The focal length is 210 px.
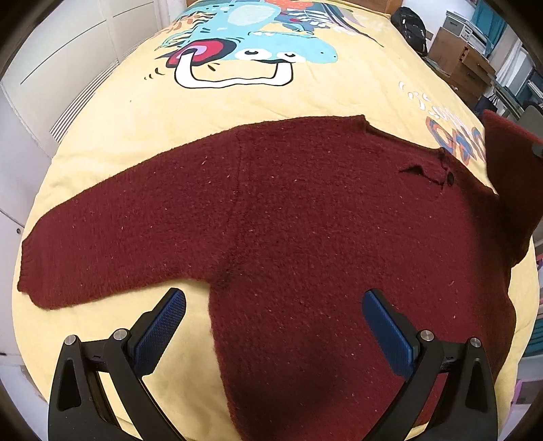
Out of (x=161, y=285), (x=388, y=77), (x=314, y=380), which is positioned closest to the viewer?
(x=314, y=380)

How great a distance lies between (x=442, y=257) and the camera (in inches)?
8.20

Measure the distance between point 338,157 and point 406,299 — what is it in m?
0.189

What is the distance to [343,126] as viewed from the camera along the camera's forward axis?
27.6cm

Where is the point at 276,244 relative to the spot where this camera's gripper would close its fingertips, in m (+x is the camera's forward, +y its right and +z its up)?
(0.069, 0.002, 0.020)

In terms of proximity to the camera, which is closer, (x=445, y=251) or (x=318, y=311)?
(x=318, y=311)

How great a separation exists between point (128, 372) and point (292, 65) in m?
0.545

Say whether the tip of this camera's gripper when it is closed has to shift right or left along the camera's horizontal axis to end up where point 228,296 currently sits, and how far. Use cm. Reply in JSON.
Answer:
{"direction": "left", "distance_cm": 4.1}

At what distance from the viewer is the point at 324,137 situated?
261 millimetres

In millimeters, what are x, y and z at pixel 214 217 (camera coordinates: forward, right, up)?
(203, -60, 11)

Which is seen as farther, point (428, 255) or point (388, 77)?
point (388, 77)

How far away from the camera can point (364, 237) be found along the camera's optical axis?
21.1cm

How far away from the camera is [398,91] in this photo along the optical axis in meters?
0.393

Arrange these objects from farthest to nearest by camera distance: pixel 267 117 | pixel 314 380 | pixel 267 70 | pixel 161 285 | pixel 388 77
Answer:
1. pixel 388 77
2. pixel 267 70
3. pixel 267 117
4. pixel 161 285
5. pixel 314 380

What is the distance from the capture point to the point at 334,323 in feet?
0.583

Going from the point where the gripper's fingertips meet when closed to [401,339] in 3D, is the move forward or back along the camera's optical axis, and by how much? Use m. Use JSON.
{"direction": "back", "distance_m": 0.067}

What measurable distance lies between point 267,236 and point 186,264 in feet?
0.270

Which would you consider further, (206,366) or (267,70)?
(267,70)

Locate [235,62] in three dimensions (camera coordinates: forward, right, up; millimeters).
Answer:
(370, -92, 389)

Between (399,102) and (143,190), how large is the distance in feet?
1.792

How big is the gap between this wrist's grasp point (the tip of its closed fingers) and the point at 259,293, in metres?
0.059

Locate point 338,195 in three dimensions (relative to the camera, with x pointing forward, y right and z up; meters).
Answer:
(0.226, 0.073, 0.037)

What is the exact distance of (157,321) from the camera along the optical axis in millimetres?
77

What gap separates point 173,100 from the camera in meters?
0.316

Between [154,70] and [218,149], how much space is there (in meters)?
0.437

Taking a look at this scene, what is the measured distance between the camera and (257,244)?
197 millimetres

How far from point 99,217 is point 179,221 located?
0.412 ft
